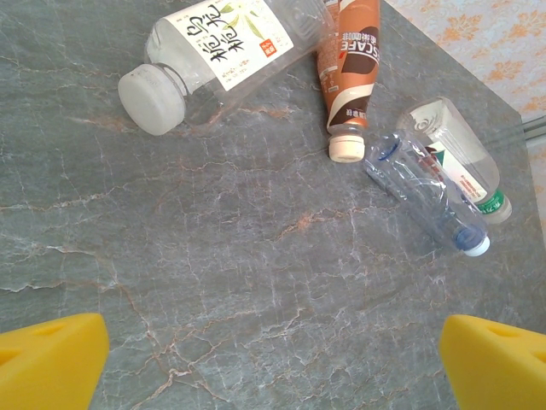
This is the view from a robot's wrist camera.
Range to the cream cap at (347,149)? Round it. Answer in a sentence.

By my estimate, the cream cap at (347,149) is 30 centimeters from the camera.

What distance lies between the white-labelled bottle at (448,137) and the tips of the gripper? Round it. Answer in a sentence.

The white-labelled bottle at (448,137) is located 32 centimeters from the end effector's fingertips.

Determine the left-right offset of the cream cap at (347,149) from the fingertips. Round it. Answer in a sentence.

The off-center distance of the cream cap at (347,149) from the gripper centerline is 7 centimeters to the right.

